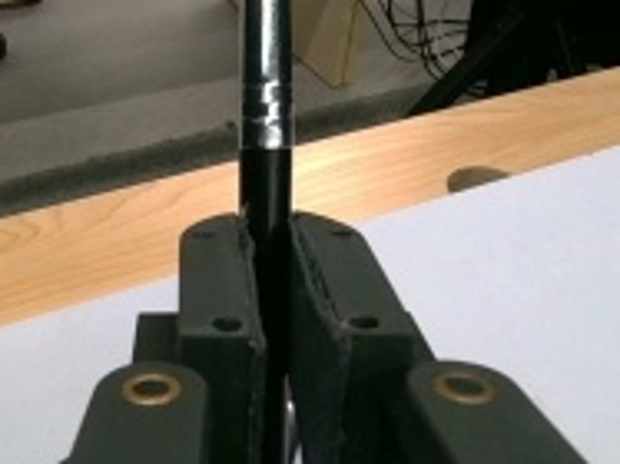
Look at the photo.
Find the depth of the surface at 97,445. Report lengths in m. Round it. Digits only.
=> 0.06
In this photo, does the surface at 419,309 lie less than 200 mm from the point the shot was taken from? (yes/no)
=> no
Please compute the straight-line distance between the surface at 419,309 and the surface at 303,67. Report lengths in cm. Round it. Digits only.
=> 158
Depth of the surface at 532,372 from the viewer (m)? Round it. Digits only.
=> 0.31
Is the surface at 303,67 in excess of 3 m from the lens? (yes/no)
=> no
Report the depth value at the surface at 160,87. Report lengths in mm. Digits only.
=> 1664
